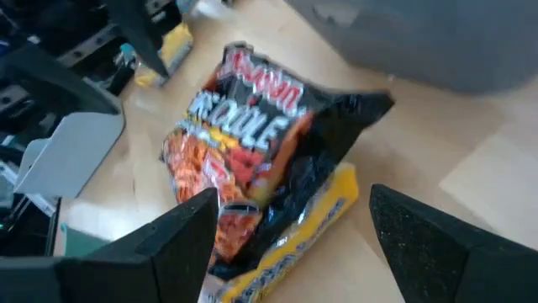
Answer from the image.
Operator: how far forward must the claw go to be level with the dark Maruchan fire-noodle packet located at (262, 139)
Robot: Roughly 3.0 cm.
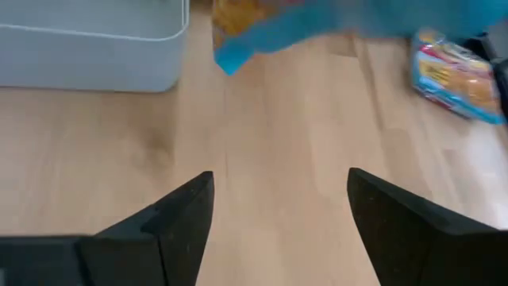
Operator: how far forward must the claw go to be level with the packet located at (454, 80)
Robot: Roughly 25.3 cm.
